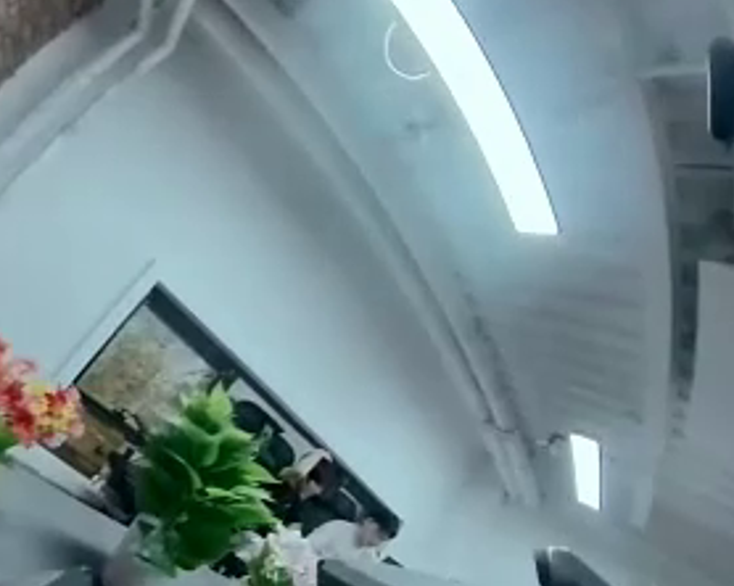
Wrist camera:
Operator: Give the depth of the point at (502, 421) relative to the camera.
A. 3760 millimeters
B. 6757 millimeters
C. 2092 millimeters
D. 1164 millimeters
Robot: A
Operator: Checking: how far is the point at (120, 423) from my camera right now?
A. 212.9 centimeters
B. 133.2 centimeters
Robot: A
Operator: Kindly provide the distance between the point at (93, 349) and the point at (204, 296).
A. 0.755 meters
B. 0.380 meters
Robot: A
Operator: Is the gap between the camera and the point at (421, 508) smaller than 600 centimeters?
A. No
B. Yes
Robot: B
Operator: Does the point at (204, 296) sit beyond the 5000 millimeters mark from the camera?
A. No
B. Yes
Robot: A
